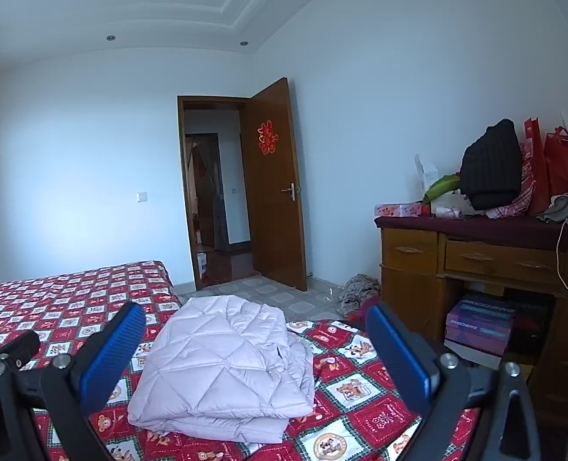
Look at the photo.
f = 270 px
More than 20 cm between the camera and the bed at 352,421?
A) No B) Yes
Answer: B
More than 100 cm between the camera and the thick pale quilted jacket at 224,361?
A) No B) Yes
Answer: A
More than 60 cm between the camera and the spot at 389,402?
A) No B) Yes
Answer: A
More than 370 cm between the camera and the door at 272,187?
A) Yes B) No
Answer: B
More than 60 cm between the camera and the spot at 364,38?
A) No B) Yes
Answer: B
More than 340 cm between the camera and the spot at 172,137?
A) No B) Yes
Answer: A
